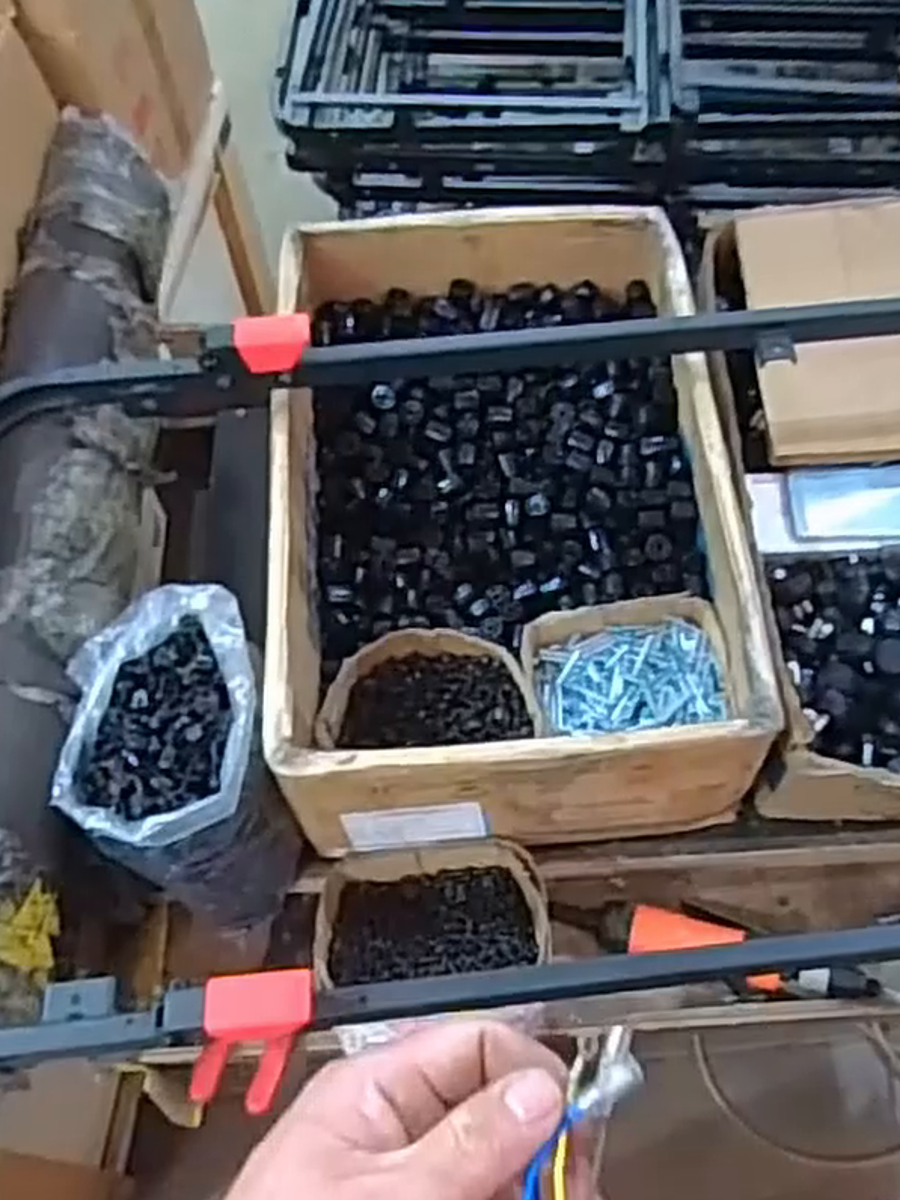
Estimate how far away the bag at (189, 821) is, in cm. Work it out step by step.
Edges: (161, 585), (244, 928)
Physical span ≈ 26.5 cm
Apparent span = √((244 − 161)² + (928 − 585)²) = 353 px
Focal length ≈ 1090 px
Depth = focal length × physical span / apparent span = 1090 × 26.5 / 353 = 81.8 cm
